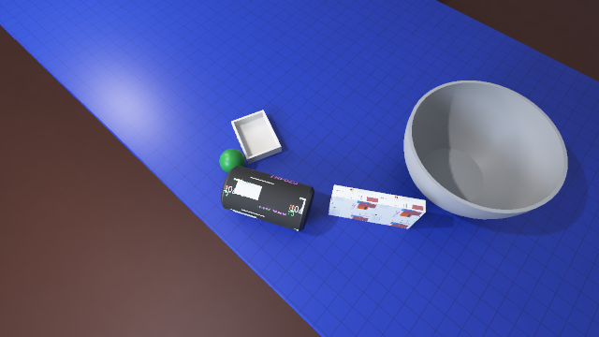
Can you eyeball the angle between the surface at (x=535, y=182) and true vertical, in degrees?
17
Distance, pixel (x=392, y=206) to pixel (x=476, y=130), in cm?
22.1
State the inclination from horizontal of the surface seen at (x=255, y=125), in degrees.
0
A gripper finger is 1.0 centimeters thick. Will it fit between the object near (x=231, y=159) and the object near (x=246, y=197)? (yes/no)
No.
